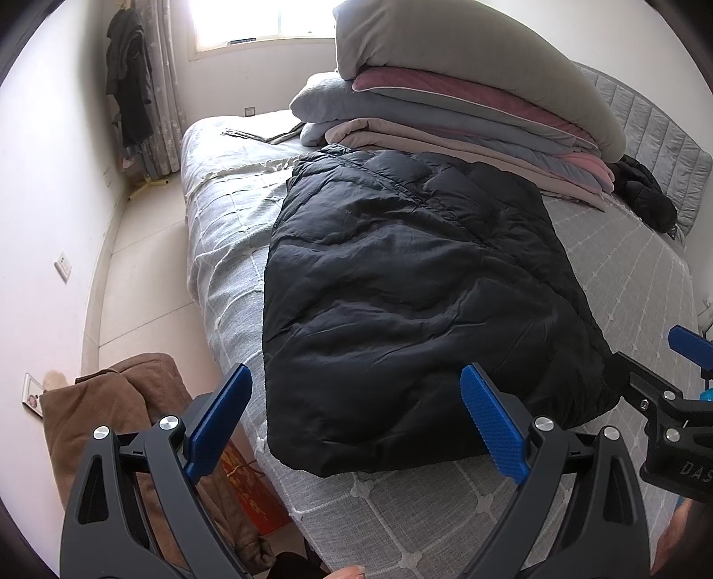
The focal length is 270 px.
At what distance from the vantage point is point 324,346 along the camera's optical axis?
5.54 inches

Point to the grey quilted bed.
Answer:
(624,276)

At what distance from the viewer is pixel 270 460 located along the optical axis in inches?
7.14

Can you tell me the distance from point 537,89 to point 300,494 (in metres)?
0.775

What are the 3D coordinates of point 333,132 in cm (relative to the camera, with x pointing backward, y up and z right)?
(-50.3, 32.6, -4.4)

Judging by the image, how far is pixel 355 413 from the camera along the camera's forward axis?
0.394 ft

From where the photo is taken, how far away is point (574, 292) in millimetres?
177

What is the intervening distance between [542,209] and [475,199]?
0.107m

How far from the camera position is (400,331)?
13.9 centimetres

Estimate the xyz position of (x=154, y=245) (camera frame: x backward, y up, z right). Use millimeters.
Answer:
(-982, 201, -893)

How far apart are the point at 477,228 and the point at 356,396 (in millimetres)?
151

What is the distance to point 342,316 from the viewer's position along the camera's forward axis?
0.147 metres

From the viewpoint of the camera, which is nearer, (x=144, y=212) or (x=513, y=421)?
(x=513, y=421)

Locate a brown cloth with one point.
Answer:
(116,410)

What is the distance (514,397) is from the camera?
80 millimetres

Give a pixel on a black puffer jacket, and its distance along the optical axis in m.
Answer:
(415, 303), 0.148 m

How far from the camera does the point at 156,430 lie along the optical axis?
0.058 m

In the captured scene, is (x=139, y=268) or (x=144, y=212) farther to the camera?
(x=144, y=212)

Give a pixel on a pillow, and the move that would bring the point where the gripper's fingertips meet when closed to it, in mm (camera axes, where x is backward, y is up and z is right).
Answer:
(468, 89), offset (-295, 456, 240)

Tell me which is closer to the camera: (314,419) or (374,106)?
(314,419)

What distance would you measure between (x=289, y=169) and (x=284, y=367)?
0.483m
